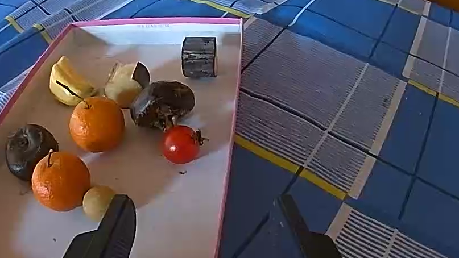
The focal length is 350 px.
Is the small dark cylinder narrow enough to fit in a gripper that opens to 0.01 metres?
no

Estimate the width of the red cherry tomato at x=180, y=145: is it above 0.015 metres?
yes

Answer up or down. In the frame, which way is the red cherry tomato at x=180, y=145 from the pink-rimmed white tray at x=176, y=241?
up

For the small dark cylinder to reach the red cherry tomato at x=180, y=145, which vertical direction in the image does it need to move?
down

